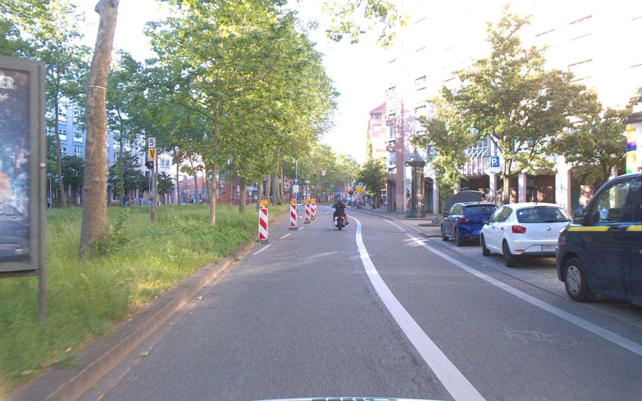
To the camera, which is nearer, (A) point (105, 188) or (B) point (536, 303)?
(B) point (536, 303)

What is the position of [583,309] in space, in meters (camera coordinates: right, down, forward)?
(3.72, 1.56, 7.81)

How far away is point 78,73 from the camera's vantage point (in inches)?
1433

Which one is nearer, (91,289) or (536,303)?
(91,289)

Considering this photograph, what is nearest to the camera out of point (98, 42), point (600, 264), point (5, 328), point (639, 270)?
point (5, 328)

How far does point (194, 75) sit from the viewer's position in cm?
1765

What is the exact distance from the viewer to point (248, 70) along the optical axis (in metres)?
17.6

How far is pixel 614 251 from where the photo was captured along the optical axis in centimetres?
749

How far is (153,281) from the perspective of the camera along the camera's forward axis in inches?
313

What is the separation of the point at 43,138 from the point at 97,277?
1967 millimetres

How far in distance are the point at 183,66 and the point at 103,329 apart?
13.2 metres

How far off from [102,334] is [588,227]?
690cm

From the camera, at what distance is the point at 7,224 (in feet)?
16.3

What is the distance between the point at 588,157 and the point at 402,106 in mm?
28182

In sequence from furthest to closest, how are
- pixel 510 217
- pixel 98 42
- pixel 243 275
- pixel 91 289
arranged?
pixel 510 217 > pixel 243 275 > pixel 98 42 > pixel 91 289

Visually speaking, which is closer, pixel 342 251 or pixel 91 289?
pixel 91 289

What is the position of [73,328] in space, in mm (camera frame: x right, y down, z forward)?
(-2477, 1230, 5289)

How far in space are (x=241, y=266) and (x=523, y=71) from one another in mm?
15667

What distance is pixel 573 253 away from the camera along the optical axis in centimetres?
887

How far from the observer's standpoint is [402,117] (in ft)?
182

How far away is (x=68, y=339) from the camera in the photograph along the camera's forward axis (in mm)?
4989

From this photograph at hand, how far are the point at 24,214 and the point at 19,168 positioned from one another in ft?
1.35

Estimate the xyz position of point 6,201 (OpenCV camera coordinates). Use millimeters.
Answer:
(-2718, 32, 4589)
